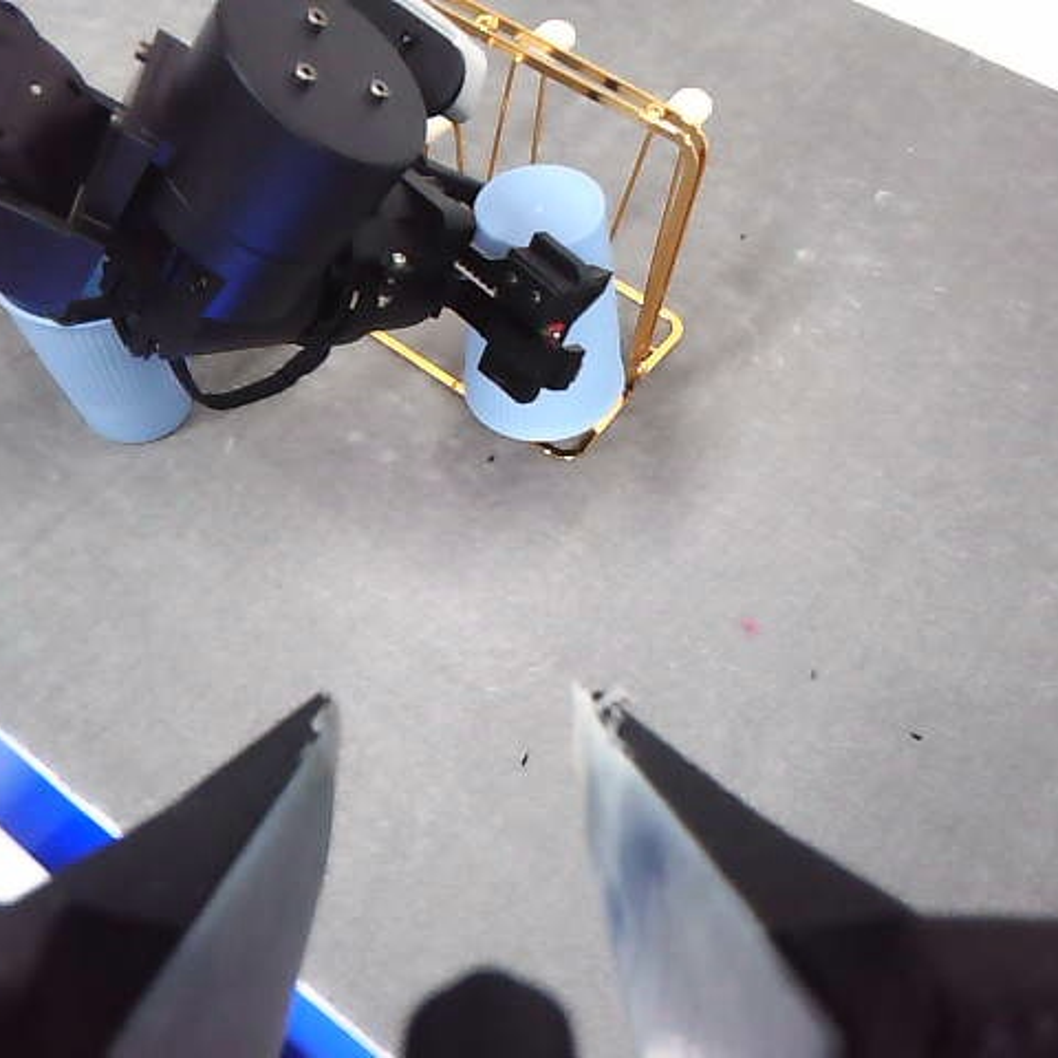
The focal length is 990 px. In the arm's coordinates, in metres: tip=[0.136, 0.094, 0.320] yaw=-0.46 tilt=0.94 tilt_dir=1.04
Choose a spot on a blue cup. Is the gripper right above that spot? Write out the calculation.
Blue cup: at (530, 199)
Going straight down, the gripper lands at: (393, 1009)
Offset right in the picture ≈ 0.036 m
Offset up in the picture ≈ 0.285 m
Picture right, in the arm's axes = (cos(yaw), sin(yaw)) = (cos(-0.46), sin(-0.46)) = (0.896, -0.444)
Picture up, in the arm's axes = (-sin(yaw), cos(yaw)) = (0.444, 0.896)
Move = offset right * picture right + offset up * picture up = 0.036 * (0.896, -0.444) + 0.285 * (0.444, 0.896) = (0.159, 0.239) m
Goal = tip + move = (0.136, 0.094) + (0.159, 0.239) = (0.295, 0.333) m
Length of the move = sqrt(0.159^2 + 0.239^2) = 0.287 m
Lined up (within 0.02 m)? 0.287 >= 0.02, so no
